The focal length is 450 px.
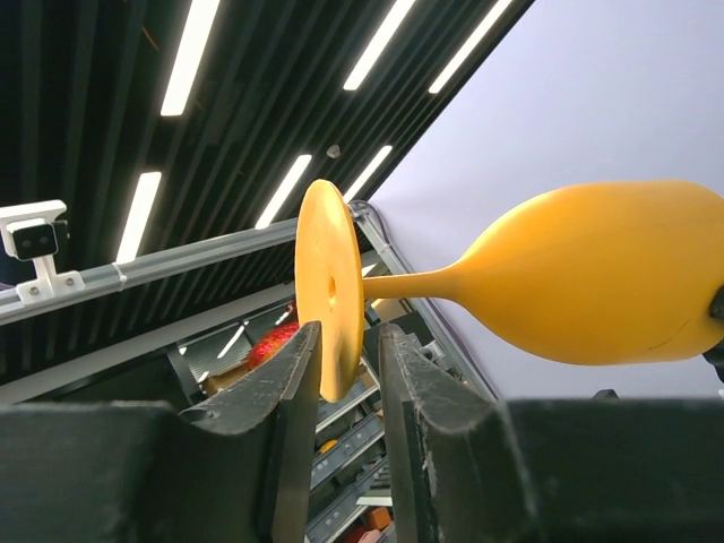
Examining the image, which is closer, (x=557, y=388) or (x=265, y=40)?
(x=557, y=388)

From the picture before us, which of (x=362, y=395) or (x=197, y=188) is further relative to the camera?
(x=362, y=395)

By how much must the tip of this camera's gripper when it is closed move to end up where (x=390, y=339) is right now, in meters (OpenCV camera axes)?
(0.012, -0.001, -0.028)

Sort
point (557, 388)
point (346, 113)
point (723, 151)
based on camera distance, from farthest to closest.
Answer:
point (346, 113) > point (557, 388) > point (723, 151)

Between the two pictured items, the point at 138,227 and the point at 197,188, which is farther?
the point at 197,188

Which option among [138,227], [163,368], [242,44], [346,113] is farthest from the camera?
[163,368]

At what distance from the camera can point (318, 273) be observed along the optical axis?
0.531 feet

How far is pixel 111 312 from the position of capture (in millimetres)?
3380

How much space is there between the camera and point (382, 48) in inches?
96.36

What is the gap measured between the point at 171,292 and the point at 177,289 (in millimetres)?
51

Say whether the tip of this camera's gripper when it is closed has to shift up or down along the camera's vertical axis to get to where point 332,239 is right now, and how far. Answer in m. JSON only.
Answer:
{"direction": "up", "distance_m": 0.030}

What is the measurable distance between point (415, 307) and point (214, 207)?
2.261 metres

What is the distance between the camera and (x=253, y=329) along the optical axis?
4.214 meters

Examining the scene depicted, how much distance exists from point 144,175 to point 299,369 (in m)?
2.401

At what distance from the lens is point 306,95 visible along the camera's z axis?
8.128 feet

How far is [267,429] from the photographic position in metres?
0.064

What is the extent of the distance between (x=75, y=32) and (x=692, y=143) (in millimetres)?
1821

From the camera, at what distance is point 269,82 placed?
225.0 cm

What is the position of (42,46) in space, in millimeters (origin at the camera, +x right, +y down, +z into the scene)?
(-1113, -815, 1562)

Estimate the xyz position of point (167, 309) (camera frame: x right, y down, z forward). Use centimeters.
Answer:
(-161.1, 28.1, 379.6)

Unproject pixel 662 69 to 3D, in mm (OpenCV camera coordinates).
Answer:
(396, -268, 568)

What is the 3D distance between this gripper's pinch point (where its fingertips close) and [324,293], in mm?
16

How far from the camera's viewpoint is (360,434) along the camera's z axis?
397.9 cm

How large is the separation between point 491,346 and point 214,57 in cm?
179.8

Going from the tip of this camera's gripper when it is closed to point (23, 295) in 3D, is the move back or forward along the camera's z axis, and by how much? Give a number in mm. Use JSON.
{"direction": "forward", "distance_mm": 382}

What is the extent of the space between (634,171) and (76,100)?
6.187 feet

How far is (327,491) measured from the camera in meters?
3.771
